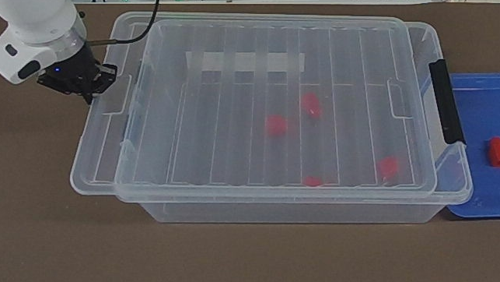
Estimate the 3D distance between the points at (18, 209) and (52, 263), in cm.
13.9
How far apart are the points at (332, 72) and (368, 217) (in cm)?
28.6
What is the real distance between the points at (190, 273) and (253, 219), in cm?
14.6
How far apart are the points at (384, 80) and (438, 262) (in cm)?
34.4
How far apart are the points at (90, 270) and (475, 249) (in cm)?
69.8
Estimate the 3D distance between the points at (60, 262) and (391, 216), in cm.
61.4
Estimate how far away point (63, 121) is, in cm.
102.5
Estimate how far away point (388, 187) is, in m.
0.76
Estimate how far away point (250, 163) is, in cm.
77.7
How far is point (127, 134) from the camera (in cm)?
81.1
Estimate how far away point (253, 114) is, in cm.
83.4
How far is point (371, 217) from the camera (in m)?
0.91
